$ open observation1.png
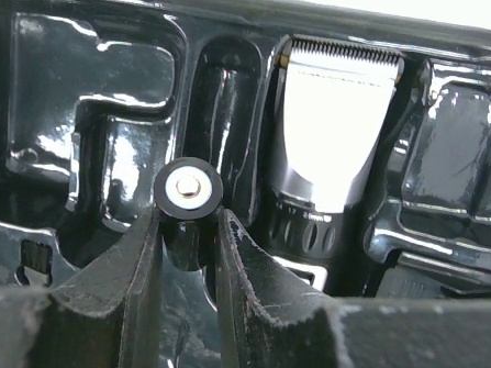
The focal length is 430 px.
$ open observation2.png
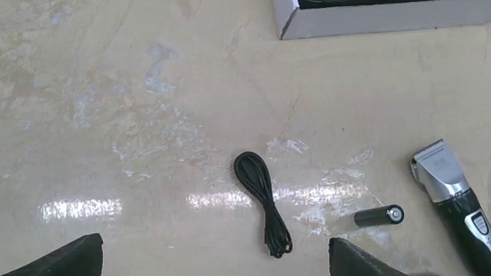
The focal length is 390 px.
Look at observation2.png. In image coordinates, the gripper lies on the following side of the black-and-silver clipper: left.
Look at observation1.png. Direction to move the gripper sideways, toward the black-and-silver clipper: right.
